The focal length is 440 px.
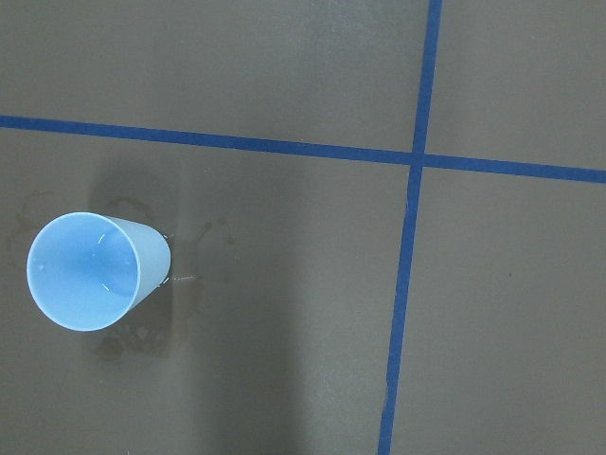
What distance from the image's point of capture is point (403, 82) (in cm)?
34.5

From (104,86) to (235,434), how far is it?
309 mm

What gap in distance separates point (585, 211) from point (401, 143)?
153 mm

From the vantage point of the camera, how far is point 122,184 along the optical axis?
1.192 feet

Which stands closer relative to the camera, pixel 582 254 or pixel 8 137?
pixel 582 254

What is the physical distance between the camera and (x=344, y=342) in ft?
1.170

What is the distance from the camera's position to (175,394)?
1.204ft

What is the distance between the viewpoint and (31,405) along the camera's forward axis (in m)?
0.375

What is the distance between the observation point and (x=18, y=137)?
0.367 meters

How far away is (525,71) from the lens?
0.339 meters

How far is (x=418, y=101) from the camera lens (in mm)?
345

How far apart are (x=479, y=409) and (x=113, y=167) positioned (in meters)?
0.359

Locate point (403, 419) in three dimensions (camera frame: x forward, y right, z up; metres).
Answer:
(0.356, 0.082, -0.158)

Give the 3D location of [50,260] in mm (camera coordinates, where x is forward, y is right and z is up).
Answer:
(305, -177, -24)

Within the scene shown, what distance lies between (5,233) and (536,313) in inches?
17.54

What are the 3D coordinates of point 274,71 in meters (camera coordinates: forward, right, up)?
(0.351, -0.023, 0.124)

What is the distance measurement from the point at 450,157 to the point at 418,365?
16.8 centimetres

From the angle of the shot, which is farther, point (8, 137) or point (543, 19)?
point (8, 137)

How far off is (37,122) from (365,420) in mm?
368

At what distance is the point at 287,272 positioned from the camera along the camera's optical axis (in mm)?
357
